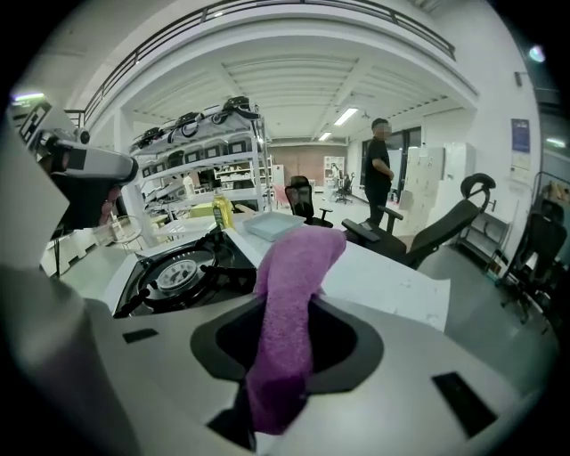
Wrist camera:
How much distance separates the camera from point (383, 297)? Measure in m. ~0.191 m
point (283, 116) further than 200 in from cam no
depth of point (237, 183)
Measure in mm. ~1906 mm
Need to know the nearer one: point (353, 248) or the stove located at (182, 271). the stove located at (182, 271)
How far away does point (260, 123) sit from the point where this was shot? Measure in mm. ~1314 mm
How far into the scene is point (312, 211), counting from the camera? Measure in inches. ~86.6 in
